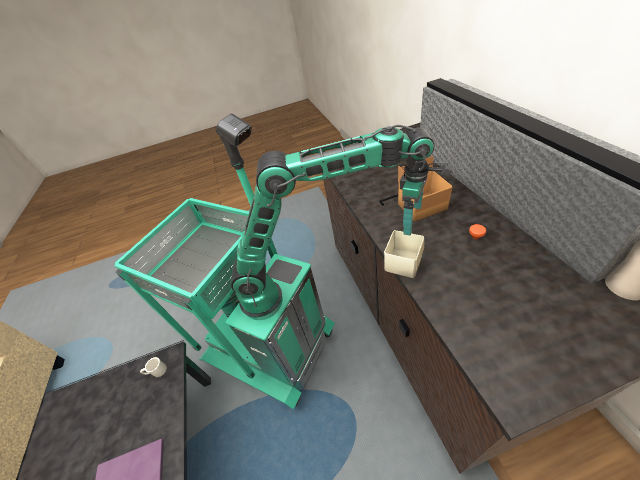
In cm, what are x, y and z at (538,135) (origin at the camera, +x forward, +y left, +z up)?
(104.5, -76.1, 36.4)

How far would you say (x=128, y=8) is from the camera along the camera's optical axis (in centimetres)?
363.5

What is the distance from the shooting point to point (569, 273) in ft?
3.487

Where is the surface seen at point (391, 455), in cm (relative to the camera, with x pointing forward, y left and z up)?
(146.9, -35.0, -105.5)

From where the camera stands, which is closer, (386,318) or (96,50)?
(386,318)

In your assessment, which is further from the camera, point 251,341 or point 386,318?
point 386,318

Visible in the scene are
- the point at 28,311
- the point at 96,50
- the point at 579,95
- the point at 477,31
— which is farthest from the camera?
the point at 96,50

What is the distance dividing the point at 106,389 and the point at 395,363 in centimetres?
153.9

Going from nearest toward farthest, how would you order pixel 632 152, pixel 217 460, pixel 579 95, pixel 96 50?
pixel 632 152
pixel 579 95
pixel 217 460
pixel 96 50

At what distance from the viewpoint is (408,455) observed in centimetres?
145.8

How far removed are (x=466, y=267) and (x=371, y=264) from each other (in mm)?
522

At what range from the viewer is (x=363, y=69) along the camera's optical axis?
2690mm

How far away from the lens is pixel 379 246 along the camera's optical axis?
129.7cm

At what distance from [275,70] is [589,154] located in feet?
15.041

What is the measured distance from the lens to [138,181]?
154.71 inches

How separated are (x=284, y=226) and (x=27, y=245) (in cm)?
294.9

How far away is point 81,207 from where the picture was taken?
145.63 inches

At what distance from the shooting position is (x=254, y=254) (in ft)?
3.298

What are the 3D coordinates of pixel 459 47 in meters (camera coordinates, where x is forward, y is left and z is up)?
(1.557, -0.724, 0.999)

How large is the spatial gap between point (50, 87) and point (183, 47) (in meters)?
1.762

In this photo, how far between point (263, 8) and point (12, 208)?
411.9cm

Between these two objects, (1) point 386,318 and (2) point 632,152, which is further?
(1) point 386,318

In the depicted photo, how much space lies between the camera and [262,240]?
98.9 centimetres
